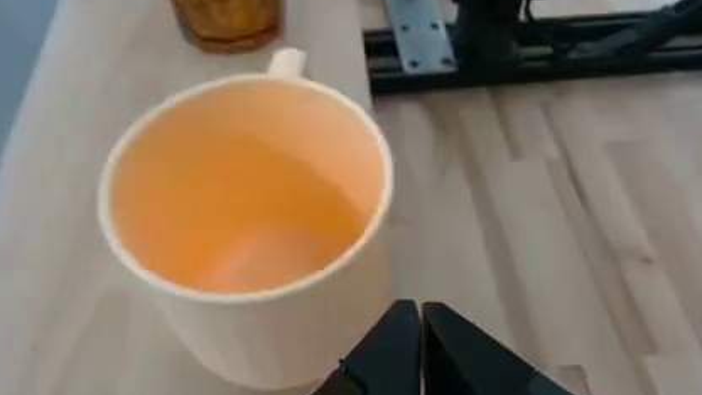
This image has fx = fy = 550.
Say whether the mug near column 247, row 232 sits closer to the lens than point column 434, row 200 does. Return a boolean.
True

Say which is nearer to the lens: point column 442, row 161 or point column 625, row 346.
Point column 625, row 346

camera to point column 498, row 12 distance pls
Approximately 0.486 metres

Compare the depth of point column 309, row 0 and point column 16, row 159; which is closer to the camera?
Point column 16, row 159

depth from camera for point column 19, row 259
Approximately 0.250 metres

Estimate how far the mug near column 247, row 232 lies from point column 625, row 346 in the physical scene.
Approximately 0.295 metres

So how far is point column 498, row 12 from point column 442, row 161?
Approximately 0.141 metres

